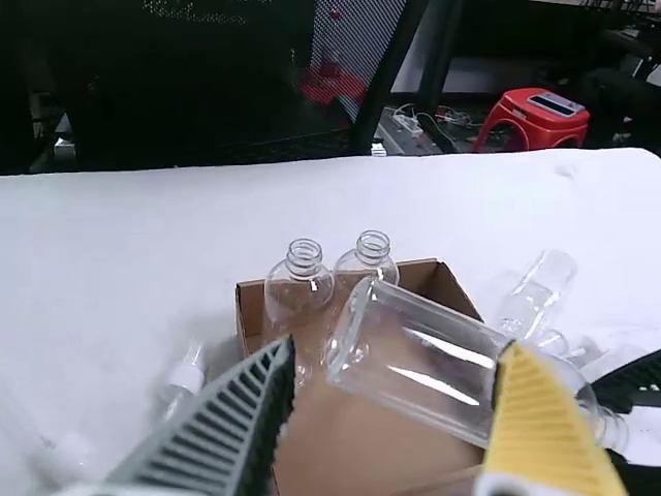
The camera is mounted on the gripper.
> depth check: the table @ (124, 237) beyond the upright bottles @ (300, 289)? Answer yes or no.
yes
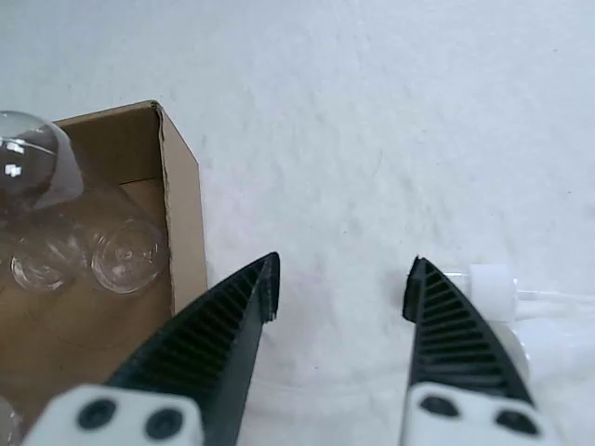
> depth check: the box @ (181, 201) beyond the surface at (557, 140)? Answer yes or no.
no
